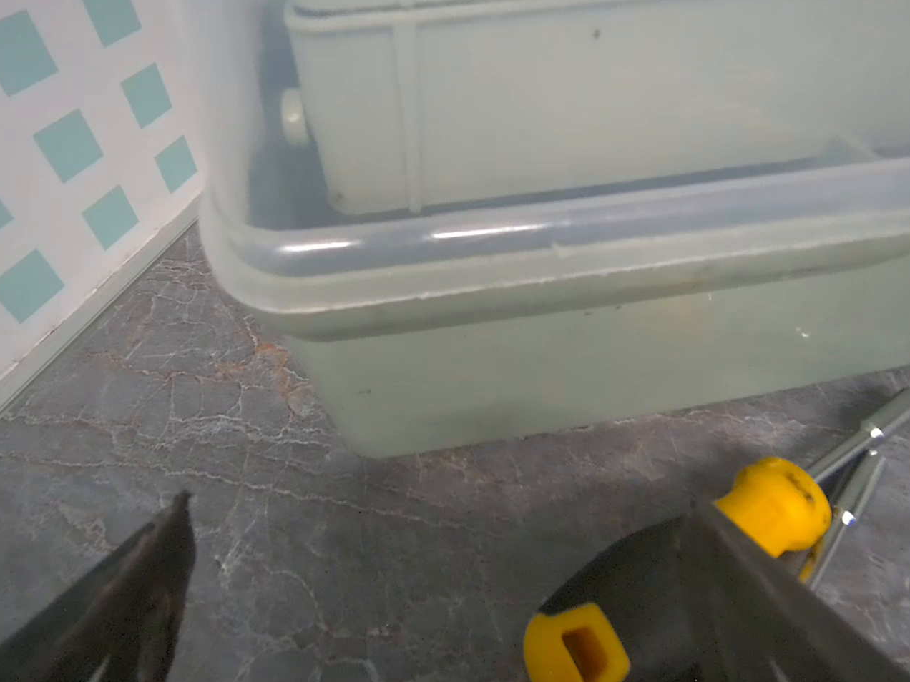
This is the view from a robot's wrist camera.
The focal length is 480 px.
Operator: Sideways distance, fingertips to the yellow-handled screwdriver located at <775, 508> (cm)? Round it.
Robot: Right: 10 centimetres
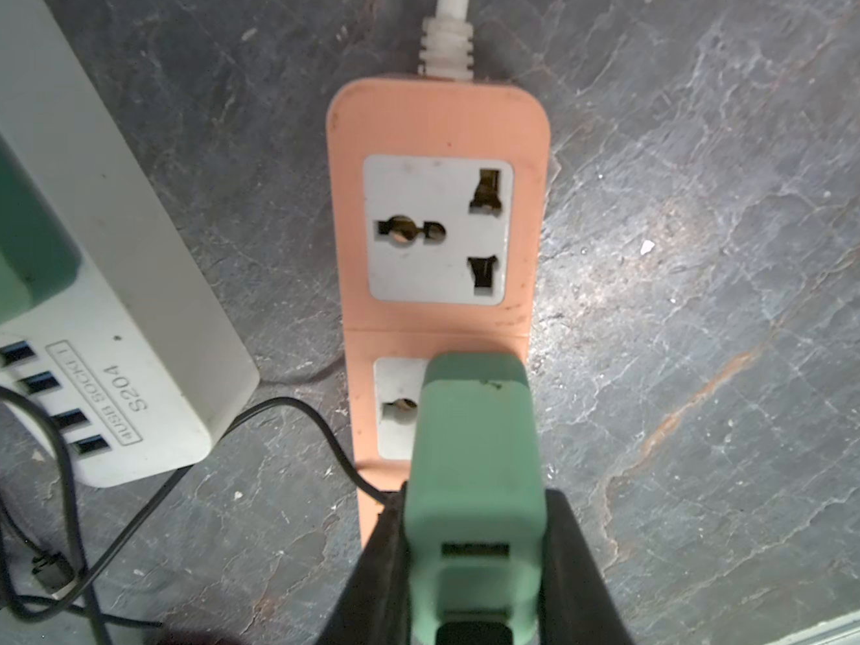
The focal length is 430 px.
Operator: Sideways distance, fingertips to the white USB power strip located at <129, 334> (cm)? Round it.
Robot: Left: 9 centimetres
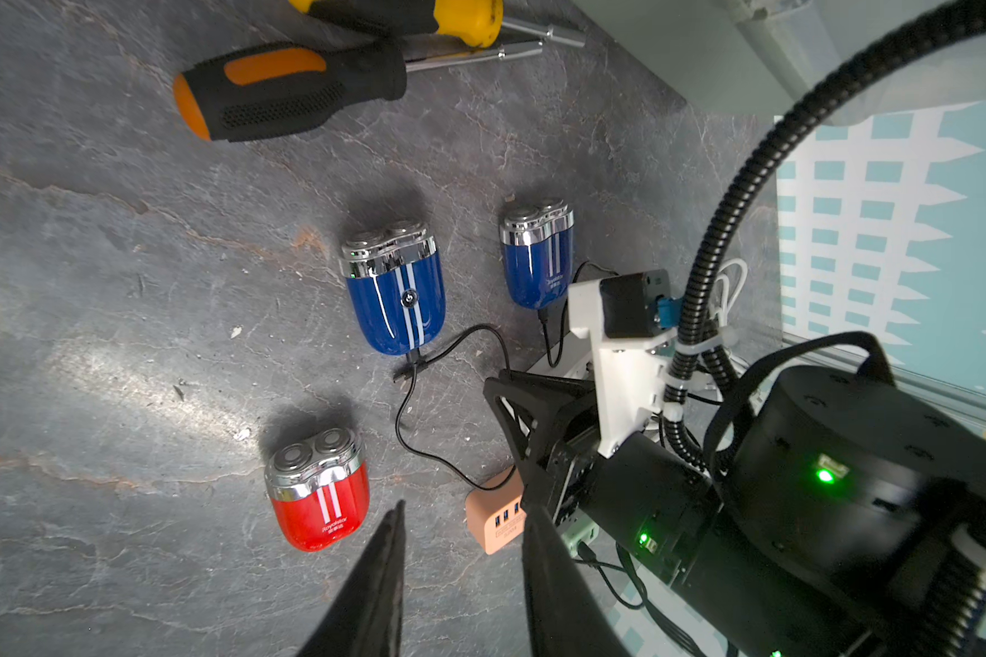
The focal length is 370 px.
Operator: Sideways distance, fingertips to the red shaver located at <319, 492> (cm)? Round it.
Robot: Left: 8 centimetres
